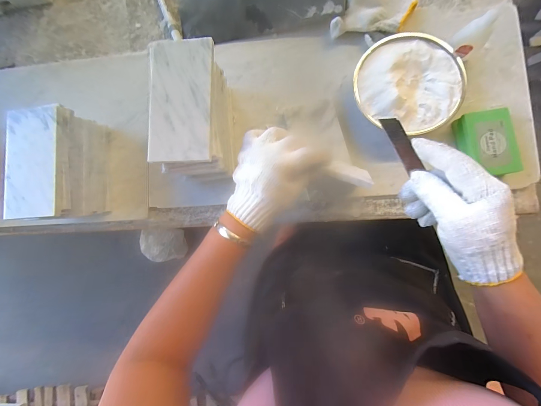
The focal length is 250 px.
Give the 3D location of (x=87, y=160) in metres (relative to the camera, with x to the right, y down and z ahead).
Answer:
(-0.283, -0.065, 0.384)

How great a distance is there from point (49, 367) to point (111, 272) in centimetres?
45.5

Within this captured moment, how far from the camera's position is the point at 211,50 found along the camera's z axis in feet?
0.990

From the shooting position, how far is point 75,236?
3.825 feet

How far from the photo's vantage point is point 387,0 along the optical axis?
0.386 metres

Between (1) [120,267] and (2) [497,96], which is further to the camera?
(1) [120,267]

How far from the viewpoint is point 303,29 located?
40.7 cm

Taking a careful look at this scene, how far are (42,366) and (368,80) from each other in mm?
1666

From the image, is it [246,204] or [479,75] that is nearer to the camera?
[246,204]

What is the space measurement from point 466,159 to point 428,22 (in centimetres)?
29.5

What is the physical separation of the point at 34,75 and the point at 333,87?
1.790ft

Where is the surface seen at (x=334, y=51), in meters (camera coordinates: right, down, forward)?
(0.104, -0.246, 0.405)

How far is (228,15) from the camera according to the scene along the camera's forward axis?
416 mm

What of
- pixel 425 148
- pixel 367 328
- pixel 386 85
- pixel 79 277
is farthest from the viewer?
pixel 79 277

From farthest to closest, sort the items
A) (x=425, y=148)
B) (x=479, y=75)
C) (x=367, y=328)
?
(x=479, y=75)
(x=425, y=148)
(x=367, y=328)

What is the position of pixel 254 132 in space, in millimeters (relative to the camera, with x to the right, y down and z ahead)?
(-20, -89, 312)

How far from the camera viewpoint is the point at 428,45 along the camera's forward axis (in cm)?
35.5

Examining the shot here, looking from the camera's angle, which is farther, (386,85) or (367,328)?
(386,85)

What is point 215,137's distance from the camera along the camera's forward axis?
1.020 feet

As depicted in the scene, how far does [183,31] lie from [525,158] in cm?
58.3

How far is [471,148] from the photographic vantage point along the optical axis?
352mm

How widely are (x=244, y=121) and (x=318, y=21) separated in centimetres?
19.6

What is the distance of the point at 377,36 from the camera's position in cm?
39.0
